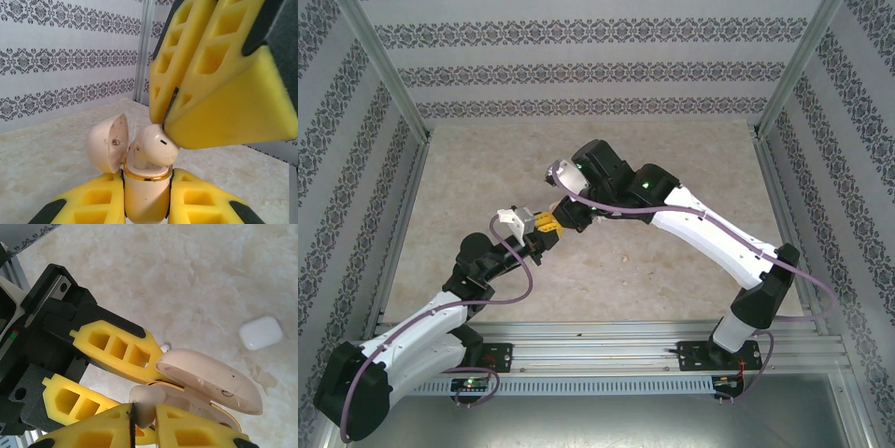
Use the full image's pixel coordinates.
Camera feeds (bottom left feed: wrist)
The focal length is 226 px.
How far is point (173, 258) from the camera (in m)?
0.440
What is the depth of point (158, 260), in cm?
44.6
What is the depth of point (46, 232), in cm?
59.9
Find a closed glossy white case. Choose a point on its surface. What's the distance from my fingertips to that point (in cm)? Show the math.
Where the fingertips would meet: at (145, 414), depth: about 9.3 cm
Closed glossy white case: at (261, 333), depth: about 34.5 cm
Forward = object depth - fingertip depth = 34.5 - 9.3 = 25.2 cm
Right of the fingertips: about 18.0 cm
Down from the fingertips: about -2.9 cm
Total distance = sqrt(forward^2 + right^2 + down^2) = sqrt(25.2^2 + 18.0^2 + (-2.9)^2) = 31.1 cm
